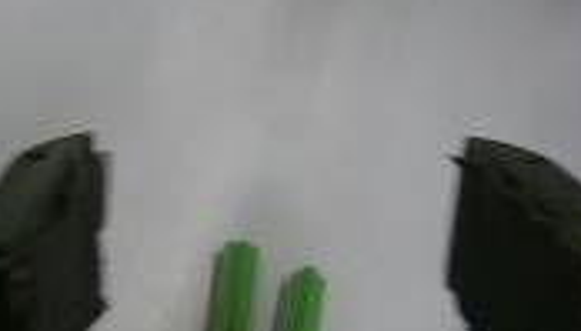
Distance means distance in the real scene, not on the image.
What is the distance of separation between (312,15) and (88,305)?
0.392ft

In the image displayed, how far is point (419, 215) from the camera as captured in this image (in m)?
0.17

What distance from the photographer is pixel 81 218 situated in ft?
0.29

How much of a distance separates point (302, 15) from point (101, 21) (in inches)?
2.04

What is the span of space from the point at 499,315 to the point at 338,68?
103mm

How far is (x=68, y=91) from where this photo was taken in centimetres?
16.0

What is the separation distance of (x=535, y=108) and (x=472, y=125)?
20 millimetres

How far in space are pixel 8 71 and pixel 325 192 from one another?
0.08m

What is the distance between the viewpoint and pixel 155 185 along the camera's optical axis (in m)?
0.15

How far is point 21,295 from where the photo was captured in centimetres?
6.7

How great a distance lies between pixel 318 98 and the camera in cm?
17.7

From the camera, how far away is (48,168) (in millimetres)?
87

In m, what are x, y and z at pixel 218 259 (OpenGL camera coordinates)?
(-0.015, -0.019, -0.149)

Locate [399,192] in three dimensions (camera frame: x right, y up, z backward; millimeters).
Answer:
(24, -6, -169)

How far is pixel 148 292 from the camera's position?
141mm

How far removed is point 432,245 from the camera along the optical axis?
0.538 ft

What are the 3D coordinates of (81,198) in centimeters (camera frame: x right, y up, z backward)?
(-2.6, -0.4, -8.8)
